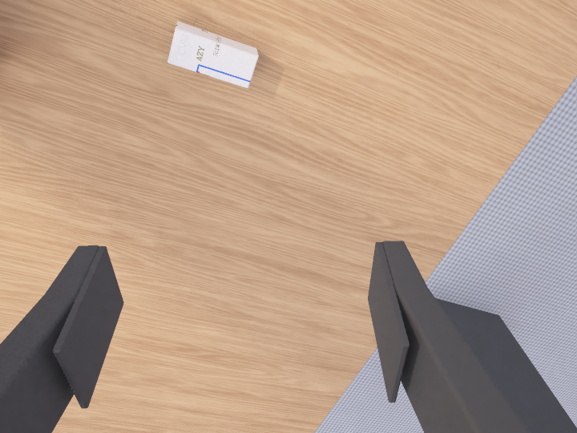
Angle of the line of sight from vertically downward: 34°
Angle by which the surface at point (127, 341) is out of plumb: 90°
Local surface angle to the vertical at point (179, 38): 90°
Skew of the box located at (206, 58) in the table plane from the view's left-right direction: 20°
